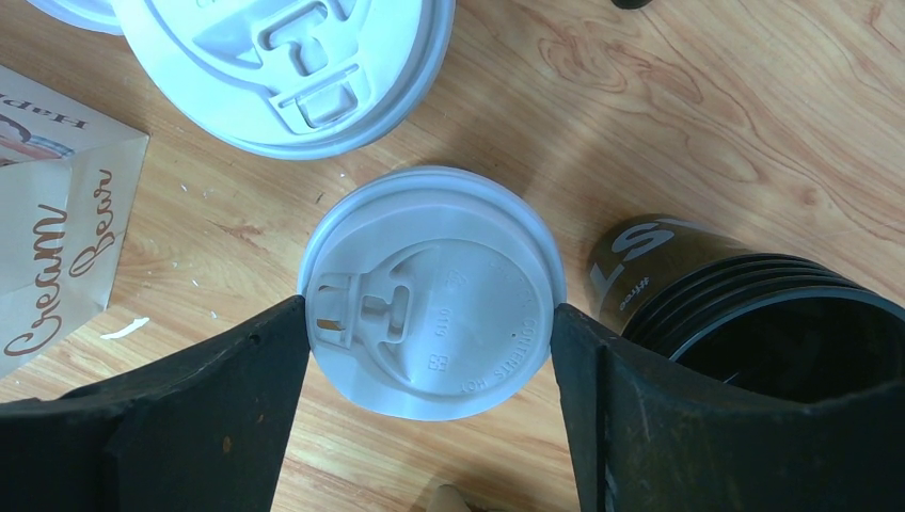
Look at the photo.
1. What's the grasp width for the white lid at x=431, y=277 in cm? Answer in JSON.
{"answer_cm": 8.0}
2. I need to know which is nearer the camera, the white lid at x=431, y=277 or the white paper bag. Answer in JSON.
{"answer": "white lid"}
